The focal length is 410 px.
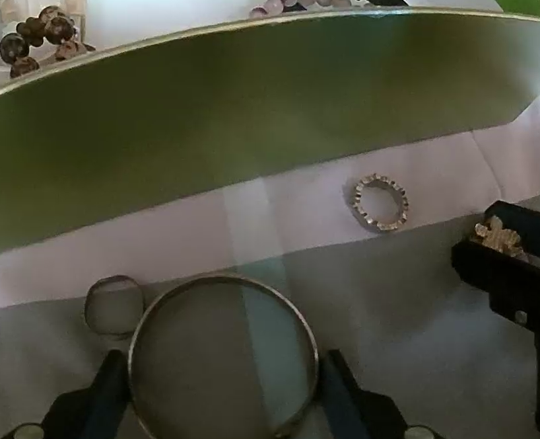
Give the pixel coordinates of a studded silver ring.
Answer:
[381, 203]

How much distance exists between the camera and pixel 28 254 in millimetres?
120

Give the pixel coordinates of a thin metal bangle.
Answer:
(150, 311)

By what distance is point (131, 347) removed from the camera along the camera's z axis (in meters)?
0.113

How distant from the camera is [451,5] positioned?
0.187 metres

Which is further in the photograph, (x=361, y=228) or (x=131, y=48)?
(x=361, y=228)

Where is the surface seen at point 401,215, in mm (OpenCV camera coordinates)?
(48, -2, 144)

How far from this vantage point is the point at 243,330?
0.123 m

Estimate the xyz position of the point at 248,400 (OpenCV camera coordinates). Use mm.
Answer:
(-6, 55, 115)

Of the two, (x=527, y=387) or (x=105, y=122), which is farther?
(x=527, y=387)

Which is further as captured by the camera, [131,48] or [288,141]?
[288,141]

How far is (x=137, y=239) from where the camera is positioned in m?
0.128

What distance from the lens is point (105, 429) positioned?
0.276ft

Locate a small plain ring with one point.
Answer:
[113,303]

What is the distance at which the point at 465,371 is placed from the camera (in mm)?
127

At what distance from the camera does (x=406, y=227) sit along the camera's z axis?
0.475ft

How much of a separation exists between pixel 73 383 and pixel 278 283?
0.240 ft

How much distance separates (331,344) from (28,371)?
9.9 cm

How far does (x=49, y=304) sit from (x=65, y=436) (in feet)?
0.191

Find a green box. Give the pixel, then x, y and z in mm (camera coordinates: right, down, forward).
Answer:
(156, 151), at (-29, -18, 103)

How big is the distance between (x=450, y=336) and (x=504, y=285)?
0.097 ft

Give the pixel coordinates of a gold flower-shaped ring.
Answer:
(496, 234)
